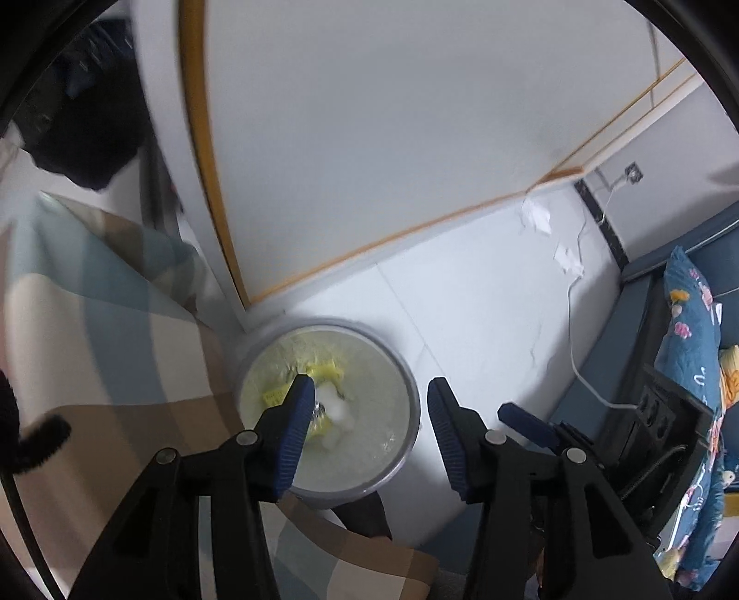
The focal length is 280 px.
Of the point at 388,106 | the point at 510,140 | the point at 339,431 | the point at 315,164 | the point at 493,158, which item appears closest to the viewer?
the point at 388,106

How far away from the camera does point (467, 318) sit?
2.056ft

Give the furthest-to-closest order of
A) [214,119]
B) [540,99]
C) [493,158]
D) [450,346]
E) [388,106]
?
[450,346] → [493,158] → [540,99] → [388,106] → [214,119]

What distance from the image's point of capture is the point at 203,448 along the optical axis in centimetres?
14.9

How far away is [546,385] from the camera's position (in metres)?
0.637

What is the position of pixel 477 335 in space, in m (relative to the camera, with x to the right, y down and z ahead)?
(0.250, 0.048, 0.622)

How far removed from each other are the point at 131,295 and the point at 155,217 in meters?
0.478

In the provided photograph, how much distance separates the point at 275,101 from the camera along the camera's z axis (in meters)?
0.116

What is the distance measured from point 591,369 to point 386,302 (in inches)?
24.31

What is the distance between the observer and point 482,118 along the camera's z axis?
0.232 m

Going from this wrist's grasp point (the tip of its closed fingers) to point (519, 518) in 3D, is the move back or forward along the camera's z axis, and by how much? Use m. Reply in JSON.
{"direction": "back", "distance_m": 0.086}

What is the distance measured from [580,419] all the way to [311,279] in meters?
0.632

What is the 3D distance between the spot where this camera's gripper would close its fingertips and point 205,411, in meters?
0.137

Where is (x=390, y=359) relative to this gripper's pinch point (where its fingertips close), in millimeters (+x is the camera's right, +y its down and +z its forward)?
(26, 17, 196)

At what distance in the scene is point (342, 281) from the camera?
57.1 cm

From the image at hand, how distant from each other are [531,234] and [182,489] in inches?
38.41

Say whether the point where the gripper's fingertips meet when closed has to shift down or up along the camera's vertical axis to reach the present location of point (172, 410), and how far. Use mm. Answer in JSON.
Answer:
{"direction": "down", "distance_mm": 24}

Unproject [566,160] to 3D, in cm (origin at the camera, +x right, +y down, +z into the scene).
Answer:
(55.2, -43.0, 56.4)

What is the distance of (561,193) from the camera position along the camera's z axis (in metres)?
0.952

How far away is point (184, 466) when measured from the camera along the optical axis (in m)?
0.063

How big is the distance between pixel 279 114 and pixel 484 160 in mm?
331

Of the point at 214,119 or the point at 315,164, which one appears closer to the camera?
the point at 214,119

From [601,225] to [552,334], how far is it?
0.848 meters

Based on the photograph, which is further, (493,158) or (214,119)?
(493,158)

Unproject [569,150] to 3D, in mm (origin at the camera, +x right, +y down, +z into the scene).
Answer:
(486, -398, 474)

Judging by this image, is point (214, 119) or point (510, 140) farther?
point (510, 140)

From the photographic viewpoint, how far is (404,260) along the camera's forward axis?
0.621 m
